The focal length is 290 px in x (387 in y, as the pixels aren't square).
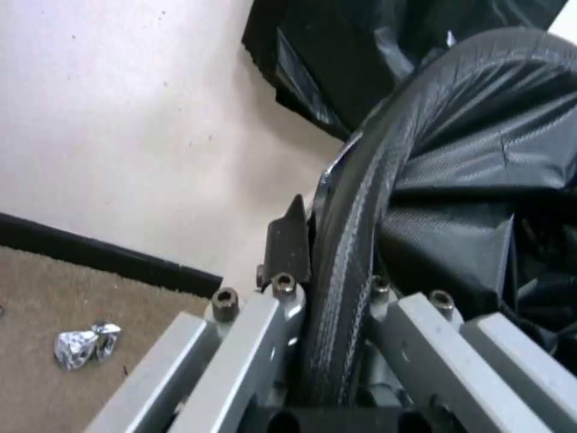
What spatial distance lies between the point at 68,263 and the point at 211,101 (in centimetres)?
37.8

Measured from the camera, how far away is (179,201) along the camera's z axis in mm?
522

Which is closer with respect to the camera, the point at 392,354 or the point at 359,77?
the point at 392,354

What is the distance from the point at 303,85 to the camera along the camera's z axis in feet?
1.145

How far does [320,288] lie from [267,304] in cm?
2.0

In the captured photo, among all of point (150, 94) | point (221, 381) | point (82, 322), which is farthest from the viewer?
point (82, 322)

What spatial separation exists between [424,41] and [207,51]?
275mm

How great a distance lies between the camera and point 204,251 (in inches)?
23.49

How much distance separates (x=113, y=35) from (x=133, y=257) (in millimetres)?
321

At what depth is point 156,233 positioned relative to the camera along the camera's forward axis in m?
0.556

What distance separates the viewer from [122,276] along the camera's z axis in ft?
1.932

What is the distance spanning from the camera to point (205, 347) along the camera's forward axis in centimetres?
8.5

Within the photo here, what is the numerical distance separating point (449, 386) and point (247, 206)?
49.3 cm

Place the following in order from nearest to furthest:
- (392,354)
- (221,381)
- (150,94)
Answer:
(221,381) < (392,354) < (150,94)

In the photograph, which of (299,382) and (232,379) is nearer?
(232,379)

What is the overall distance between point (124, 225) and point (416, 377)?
570 mm

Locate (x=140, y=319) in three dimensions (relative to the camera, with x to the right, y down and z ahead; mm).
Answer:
(-287, 145, 563)

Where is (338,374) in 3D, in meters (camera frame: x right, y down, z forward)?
(0.016, 0.037, 0.093)

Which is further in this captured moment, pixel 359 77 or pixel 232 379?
pixel 359 77

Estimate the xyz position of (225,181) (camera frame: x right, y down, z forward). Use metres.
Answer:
(-0.111, -0.049, 0.512)

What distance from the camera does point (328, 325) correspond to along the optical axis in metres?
0.096

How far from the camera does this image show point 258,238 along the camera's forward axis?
593 millimetres

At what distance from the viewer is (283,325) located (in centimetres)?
9.4
